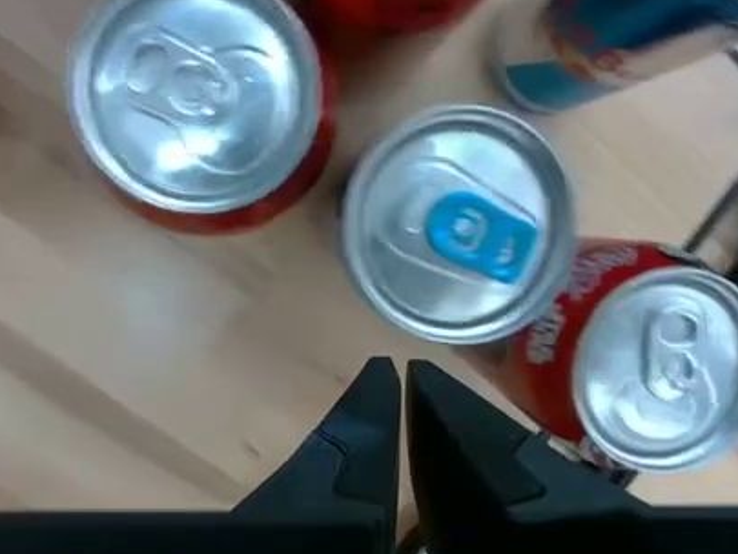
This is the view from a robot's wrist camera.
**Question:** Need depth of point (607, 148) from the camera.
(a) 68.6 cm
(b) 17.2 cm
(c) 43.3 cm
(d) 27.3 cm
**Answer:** (d) 27.3 cm

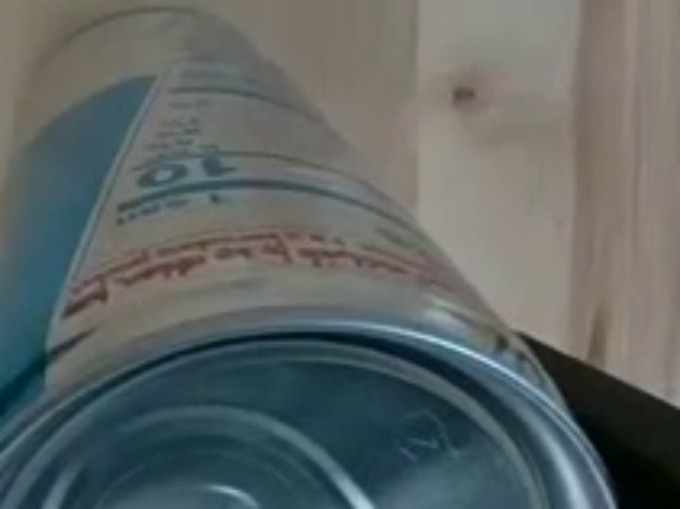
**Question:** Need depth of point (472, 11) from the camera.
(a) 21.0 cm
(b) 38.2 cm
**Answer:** (a) 21.0 cm

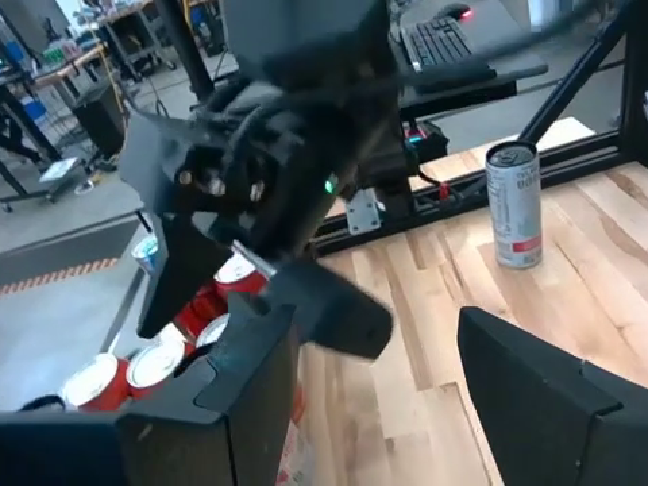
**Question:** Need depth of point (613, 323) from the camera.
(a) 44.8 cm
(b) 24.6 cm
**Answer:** (a) 44.8 cm

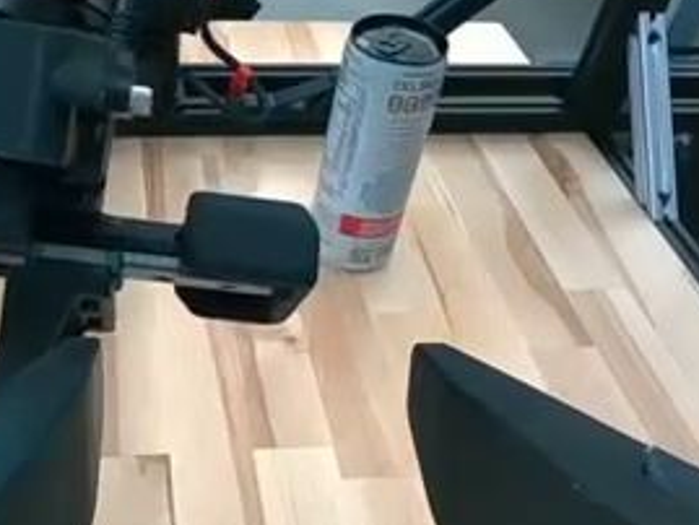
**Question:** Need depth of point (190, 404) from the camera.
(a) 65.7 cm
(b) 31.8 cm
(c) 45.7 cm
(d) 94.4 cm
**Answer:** (c) 45.7 cm

